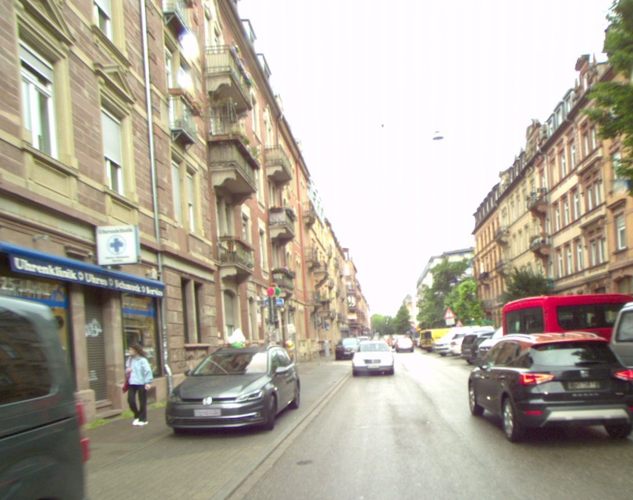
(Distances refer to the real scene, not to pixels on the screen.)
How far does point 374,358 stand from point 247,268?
20.6ft

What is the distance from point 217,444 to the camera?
8.04m

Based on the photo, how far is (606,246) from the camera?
1156 inches

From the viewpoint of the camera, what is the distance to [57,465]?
2.85 meters

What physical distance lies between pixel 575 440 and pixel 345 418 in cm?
459

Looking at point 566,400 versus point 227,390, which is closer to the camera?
point 566,400

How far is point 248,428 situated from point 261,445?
0.34m

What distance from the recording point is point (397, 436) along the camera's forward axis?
7.85 m

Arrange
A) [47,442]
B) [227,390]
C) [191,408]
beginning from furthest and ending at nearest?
[227,390], [191,408], [47,442]

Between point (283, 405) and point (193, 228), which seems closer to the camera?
point (283, 405)

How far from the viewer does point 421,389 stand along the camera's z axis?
48.4ft

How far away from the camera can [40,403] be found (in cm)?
290

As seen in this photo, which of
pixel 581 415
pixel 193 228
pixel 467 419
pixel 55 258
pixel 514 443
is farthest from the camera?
pixel 193 228

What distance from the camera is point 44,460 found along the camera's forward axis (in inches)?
110

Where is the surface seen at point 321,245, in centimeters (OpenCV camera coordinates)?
(88, -26, 5283)

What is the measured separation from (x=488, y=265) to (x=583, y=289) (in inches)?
1238

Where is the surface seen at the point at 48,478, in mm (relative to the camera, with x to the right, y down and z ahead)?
(-1470, 1270, 2749)

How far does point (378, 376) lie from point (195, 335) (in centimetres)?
804

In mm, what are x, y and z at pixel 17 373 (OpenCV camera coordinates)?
(-1628, 695, 2872)

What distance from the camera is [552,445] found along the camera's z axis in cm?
669

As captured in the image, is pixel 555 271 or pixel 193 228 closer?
pixel 193 228

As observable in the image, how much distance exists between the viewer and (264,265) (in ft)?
88.3

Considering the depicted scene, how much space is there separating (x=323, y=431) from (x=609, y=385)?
497 cm
